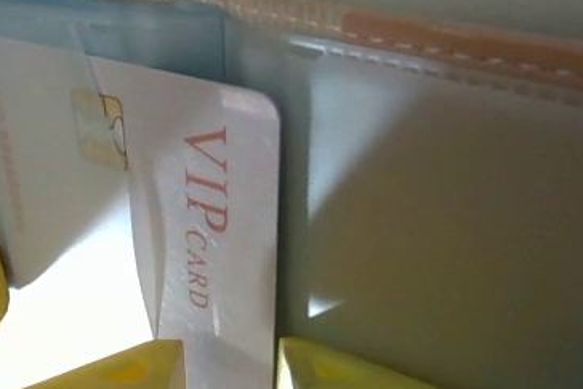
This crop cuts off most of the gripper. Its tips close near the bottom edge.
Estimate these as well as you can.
Image up/down needed from the gripper axis for the card holder at column 508, row 216 - Up.
fingertip line-up move for the white credit card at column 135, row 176 - 1cm to the left; 3cm up.
L/R offset from the gripper to the card holder at column 508, row 216 - 3cm to the right.
the card holder at column 508, row 216 depth value - 7cm.
